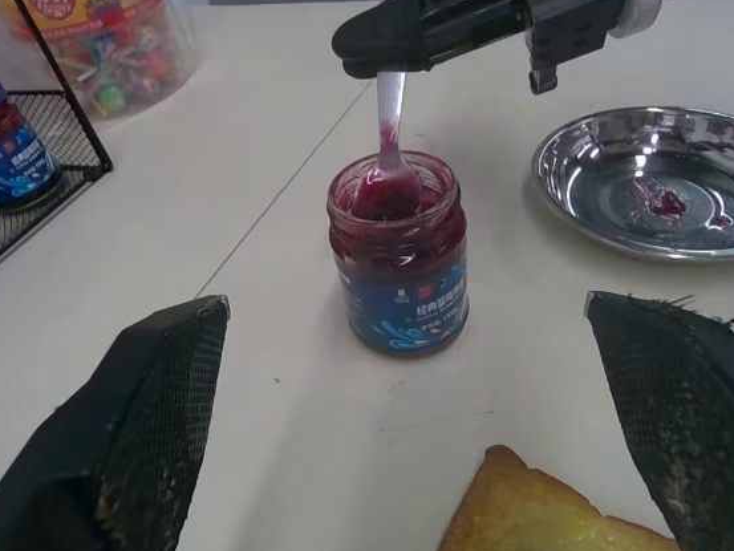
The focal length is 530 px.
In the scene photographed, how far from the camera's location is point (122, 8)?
50.9 centimetres

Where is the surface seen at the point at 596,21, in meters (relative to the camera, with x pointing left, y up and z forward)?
(-0.083, 0.092, 0.185)

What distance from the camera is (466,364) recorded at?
24.9 centimetres

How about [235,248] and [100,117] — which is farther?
[100,117]

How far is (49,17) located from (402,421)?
514 mm

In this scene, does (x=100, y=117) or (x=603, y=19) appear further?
(x=100, y=117)

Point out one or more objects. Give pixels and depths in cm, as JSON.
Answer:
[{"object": "jam", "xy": [385, 194], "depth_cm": 22.5}, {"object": "spoon", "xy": [392, 144], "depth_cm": 21.9}]

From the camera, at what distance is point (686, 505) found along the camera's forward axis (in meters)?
0.073

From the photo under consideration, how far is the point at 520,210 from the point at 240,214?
7.54 inches

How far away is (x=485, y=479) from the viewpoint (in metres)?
0.182

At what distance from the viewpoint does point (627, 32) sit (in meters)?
0.194

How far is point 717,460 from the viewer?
0.067m

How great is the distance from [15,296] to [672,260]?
0.394 metres

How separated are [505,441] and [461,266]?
2.96 inches

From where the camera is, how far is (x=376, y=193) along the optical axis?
225mm

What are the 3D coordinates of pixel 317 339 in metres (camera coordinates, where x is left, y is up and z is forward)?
(0.026, -0.034, 0.277)

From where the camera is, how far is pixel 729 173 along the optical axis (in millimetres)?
302

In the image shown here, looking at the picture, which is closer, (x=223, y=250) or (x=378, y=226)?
(x=378, y=226)
